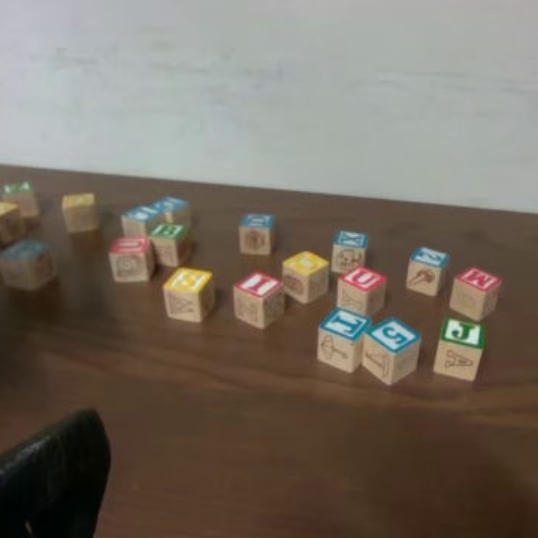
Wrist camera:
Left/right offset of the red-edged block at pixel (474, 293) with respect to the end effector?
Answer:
Right: 110 mm
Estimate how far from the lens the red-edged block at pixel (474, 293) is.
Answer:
403 mm
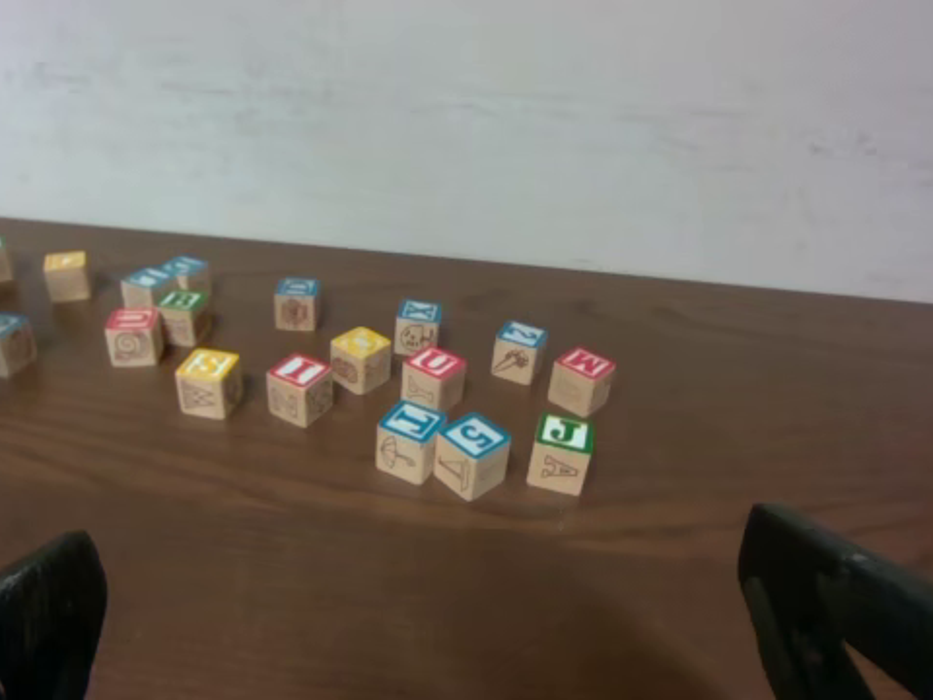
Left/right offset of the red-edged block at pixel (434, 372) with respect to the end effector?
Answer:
Right: 17 mm
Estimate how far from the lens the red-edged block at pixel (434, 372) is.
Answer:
391 mm
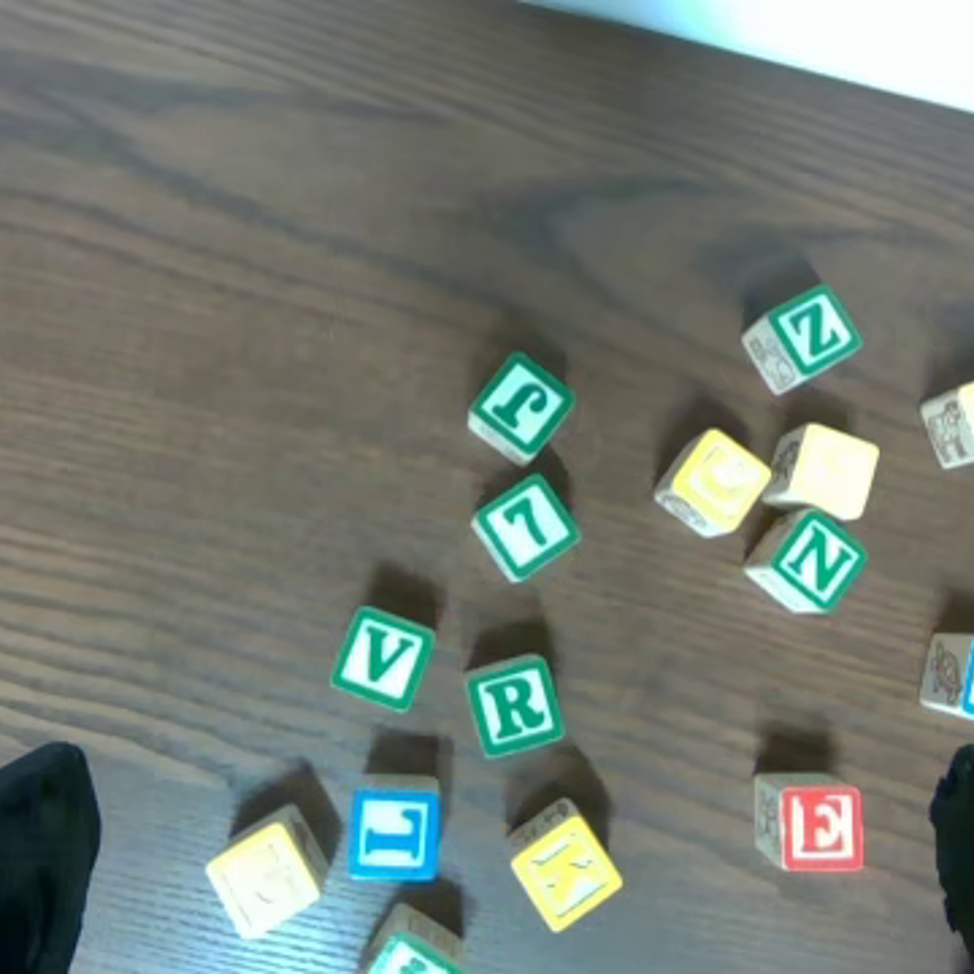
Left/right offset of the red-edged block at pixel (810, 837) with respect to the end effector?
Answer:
Right: 111 mm
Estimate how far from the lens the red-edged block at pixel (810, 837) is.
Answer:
320 mm
